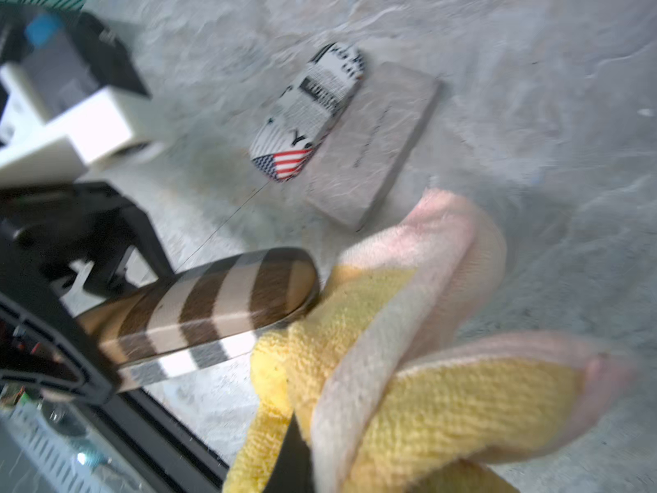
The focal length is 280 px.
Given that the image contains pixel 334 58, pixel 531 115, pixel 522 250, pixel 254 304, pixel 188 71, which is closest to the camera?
pixel 254 304

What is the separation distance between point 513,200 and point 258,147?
0.264 metres

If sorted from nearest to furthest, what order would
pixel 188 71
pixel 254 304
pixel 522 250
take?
1. pixel 254 304
2. pixel 522 250
3. pixel 188 71

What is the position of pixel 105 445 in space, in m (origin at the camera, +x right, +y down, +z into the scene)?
(-0.241, 0.199, 0.300)

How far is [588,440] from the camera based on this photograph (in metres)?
0.217

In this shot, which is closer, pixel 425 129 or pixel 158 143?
pixel 158 143

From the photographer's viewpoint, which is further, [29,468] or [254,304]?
[29,468]

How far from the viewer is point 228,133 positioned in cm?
35.0

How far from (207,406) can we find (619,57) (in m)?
0.528

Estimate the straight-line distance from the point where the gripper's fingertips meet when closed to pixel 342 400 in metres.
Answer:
0.038

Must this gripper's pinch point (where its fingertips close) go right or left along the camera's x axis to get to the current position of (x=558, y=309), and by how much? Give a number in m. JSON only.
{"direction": "right", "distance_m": 0.193}

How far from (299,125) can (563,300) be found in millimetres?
293

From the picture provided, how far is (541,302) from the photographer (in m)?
0.242

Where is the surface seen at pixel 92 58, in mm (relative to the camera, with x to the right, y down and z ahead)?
(-94, -69, 109)

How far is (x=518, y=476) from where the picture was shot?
0.726 feet

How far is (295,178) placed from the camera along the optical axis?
1.037 ft

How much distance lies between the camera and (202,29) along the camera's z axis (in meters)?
0.399

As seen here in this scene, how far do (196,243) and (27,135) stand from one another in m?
0.220

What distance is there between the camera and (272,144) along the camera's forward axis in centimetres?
29.9

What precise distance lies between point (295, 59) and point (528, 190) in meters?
0.303

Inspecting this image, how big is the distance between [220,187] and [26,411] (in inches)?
13.35

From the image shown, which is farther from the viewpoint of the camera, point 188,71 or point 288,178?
point 188,71

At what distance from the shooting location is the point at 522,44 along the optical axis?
0.965 ft

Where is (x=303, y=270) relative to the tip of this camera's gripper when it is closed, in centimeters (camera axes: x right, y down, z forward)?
(-1.6, -4.1, 2.4)

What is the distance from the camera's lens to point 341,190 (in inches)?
10.46

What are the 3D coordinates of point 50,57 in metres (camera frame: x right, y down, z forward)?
(-0.108, -0.068, 0.106)

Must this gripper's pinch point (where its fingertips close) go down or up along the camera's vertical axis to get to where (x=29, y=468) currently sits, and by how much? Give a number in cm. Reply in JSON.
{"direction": "down", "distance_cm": 18.4}
